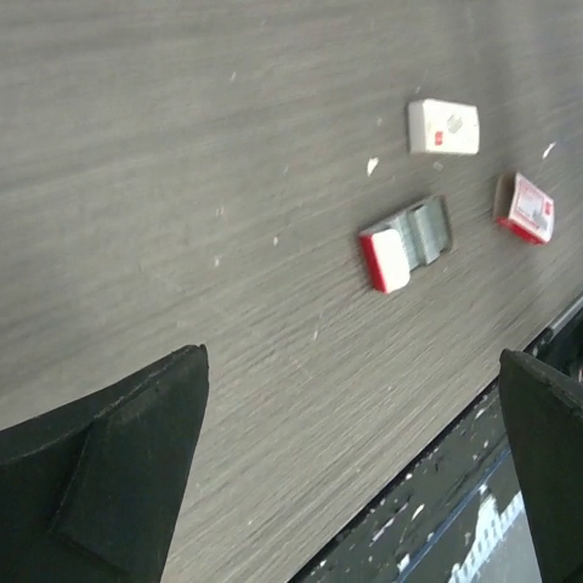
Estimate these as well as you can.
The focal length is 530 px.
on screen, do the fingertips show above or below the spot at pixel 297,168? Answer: In the 2D image, the fingertips are below the spot at pixel 297,168.
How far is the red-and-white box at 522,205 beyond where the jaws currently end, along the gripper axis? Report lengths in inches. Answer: About 9.1 inches.
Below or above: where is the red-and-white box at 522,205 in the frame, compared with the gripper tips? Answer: The red-and-white box at 522,205 appears above the gripper tips in the frame.
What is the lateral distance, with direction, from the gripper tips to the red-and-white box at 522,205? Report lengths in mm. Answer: About 128 millimetres right, I think.
